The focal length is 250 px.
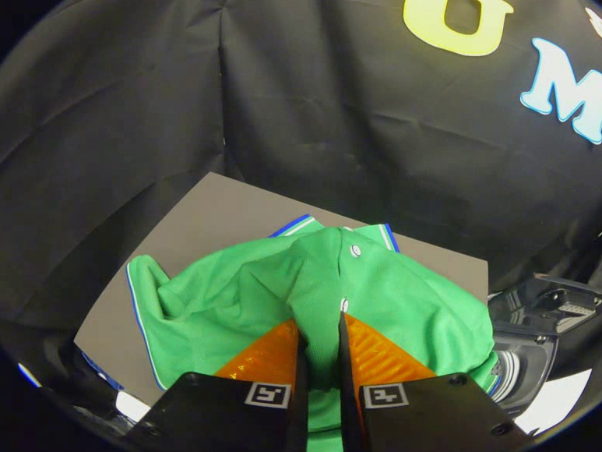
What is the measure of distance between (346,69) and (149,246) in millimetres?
676

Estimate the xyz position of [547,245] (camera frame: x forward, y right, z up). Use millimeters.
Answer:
(729, 1077, -119)

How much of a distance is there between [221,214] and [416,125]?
24.89 inches

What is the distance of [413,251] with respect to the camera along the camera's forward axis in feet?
0.928

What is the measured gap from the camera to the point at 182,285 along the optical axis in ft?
0.665

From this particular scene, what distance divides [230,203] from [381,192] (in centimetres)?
66.1

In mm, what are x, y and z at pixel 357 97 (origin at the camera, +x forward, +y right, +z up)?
(634, 152, 422)

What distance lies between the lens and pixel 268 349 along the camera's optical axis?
4.14 inches

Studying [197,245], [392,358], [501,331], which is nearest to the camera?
[392,358]

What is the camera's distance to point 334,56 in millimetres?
547

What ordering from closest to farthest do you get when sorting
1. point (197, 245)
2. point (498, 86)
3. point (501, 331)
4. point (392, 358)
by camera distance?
point (392, 358), point (197, 245), point (501, 331), point (498, 86)

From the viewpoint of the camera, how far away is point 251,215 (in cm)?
30.3

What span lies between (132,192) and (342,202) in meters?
0.721

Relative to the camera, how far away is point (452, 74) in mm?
482

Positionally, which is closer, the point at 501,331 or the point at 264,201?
the point at 264,201

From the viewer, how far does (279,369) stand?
0.291 feet

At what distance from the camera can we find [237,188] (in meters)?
0.332

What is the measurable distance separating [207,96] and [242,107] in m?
0.122

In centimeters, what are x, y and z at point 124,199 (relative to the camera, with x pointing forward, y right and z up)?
(58.1, -49.4, 7.8)

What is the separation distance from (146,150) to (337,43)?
609mm

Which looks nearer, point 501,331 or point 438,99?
point 501,331

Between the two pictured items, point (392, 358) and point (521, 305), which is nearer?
point (392, 358)

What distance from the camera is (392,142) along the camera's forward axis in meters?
0.703
